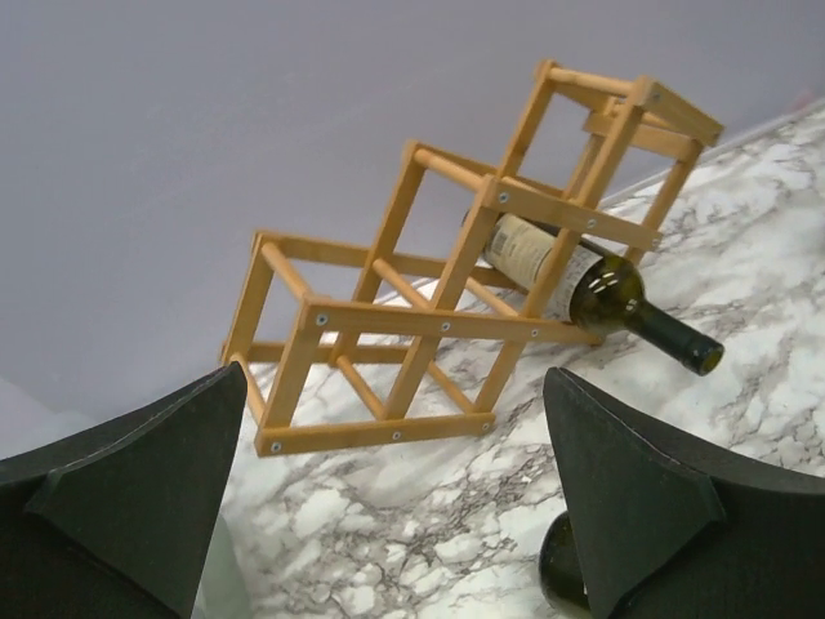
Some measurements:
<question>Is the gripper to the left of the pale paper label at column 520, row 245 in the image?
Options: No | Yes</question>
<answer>Yes</answer>
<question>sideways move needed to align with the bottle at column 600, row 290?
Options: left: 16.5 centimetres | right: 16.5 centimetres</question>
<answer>right: 16.5 centimetres</answer>
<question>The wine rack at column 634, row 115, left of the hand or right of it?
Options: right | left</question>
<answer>right</answer>
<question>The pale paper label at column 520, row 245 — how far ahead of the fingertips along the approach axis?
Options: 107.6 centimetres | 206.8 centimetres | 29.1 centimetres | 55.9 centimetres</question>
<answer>29.1 centimetres</answer>
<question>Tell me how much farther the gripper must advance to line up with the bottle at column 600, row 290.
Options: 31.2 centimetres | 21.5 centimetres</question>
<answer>21.5 centimetres</answer>
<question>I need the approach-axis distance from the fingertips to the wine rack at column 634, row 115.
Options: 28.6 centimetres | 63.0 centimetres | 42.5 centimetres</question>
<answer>28.6 centimetres</answer>
